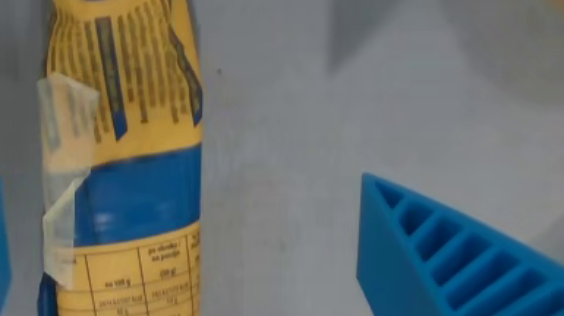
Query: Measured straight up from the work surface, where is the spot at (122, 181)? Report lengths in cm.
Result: 2.5 centimeters.
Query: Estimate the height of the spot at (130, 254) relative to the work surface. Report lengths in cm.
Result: 2.7 centimeters.
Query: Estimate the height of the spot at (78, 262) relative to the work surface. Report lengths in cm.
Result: 2.8 centimeters.
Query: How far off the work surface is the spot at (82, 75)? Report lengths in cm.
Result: 2.7 centimeters.
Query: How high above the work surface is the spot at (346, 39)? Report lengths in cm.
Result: 0.0 centimeters.
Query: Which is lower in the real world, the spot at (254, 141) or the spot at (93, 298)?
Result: The spot at (254, 141).
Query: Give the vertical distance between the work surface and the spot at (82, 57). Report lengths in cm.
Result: 2.9 centimeters.
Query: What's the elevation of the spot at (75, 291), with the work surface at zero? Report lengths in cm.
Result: 2.8 centimeters.
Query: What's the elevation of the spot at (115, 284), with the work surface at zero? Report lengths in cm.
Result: 2.8 centimeters.
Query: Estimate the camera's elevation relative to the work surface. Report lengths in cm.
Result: 22.7 centimeters.
